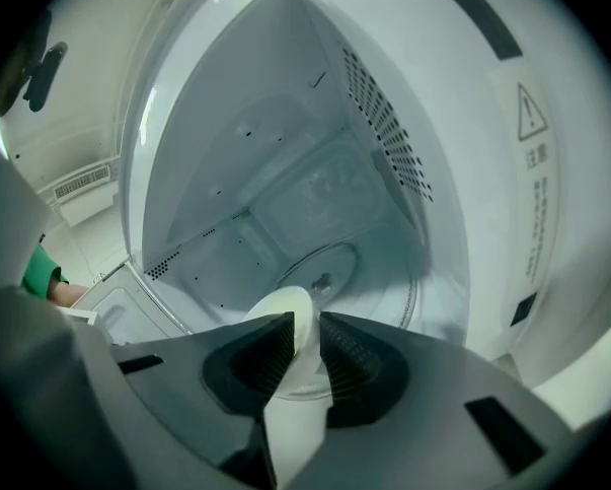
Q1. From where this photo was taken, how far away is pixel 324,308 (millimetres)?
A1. approximately 176 millimetres

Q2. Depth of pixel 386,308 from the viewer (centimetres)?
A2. approximately 12.0 centimetres

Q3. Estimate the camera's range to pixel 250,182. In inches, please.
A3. approximately 9.8 inches

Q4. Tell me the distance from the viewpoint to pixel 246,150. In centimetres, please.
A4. approximately 13.5 centimetres

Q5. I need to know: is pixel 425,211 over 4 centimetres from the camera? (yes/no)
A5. yes

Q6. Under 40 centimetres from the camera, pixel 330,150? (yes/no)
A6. yes

